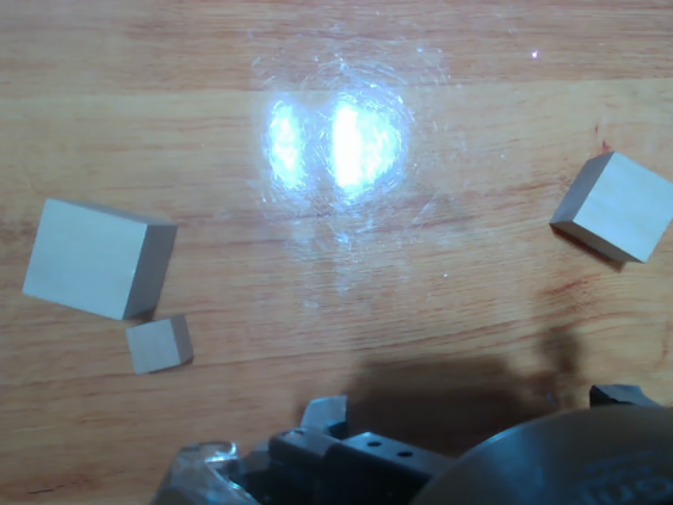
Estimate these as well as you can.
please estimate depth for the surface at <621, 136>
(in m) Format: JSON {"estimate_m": 0.419}
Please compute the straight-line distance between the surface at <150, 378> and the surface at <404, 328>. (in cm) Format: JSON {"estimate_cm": 17.4}
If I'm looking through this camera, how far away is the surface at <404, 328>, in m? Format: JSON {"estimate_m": 0.426}
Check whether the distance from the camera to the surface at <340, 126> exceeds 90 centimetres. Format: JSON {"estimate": false}
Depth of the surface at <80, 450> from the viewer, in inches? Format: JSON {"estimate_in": 17.1}
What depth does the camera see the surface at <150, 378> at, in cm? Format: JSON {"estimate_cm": 43.2}
